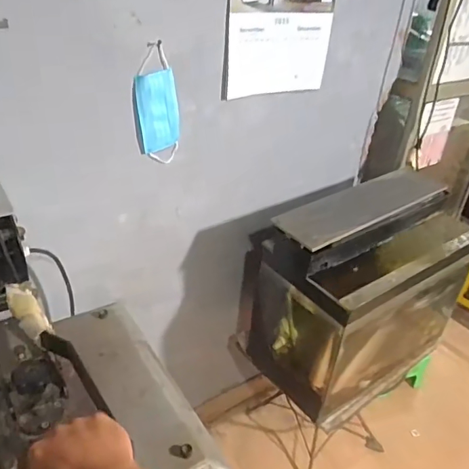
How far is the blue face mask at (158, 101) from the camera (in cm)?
99.9
